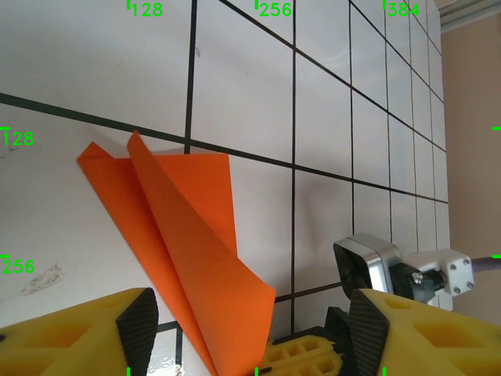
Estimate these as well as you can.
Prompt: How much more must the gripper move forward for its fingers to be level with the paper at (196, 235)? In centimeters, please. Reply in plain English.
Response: About 4.8 cm, forward only.

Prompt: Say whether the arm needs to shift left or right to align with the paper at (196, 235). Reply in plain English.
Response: left

